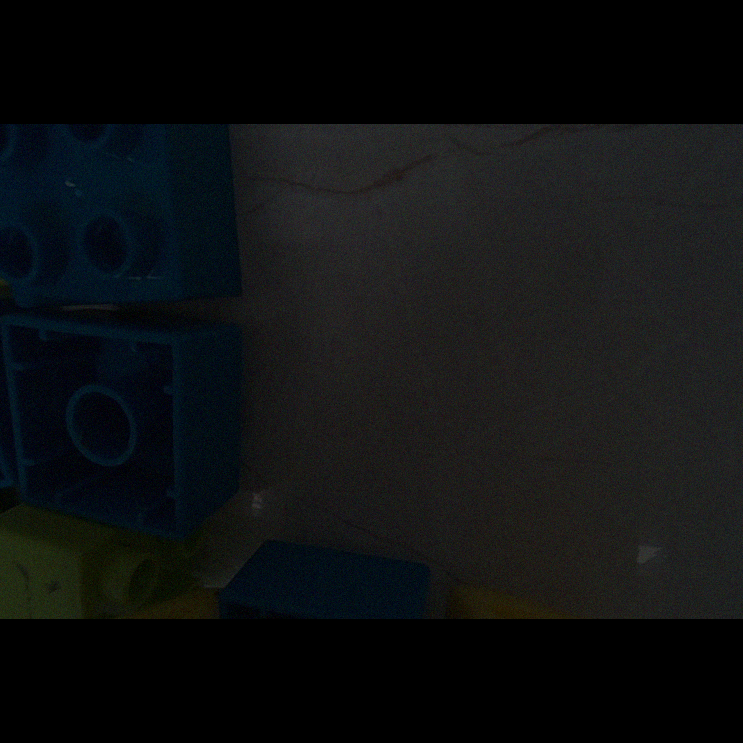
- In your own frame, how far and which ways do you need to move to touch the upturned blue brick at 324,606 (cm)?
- Left: 0.2 cm; up: 1.2 cm; back: 1.0 cm.
